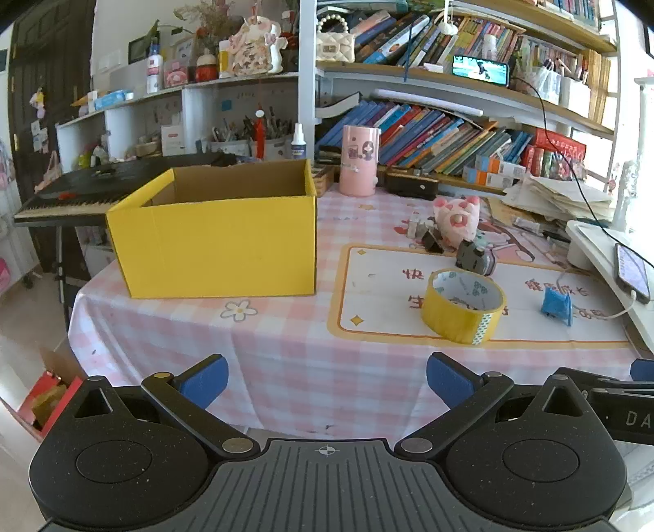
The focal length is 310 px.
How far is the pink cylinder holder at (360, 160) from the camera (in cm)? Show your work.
Physical span ≈ 8.4 cm
Edge pixels: (340, 160), (378, 162)
Span in pixels = sqrt((378 - 340)^2 + (162 - 160)^2) = 38 px
Depth = focal length * physical span / span in pixels = 310 * 8.4 / 38 = 68.5 cm
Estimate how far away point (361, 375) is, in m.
0.29
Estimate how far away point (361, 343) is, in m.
0.29
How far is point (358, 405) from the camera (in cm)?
32.0
